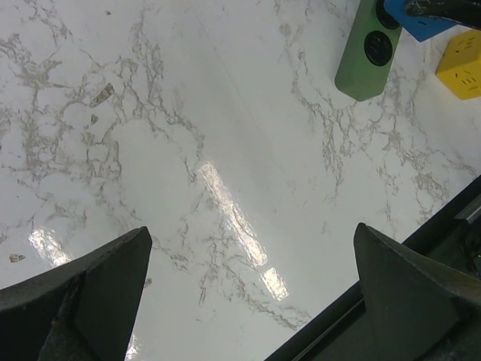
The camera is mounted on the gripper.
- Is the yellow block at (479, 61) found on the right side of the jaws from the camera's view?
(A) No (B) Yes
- B
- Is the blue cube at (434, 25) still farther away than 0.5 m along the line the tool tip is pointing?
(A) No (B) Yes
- A
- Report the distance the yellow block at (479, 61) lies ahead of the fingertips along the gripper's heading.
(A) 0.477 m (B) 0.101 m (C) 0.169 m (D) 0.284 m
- D
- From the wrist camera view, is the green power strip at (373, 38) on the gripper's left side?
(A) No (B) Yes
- A
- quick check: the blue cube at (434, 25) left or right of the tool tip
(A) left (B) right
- B
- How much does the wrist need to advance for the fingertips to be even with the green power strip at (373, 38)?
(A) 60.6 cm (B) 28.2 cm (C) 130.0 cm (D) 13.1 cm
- B
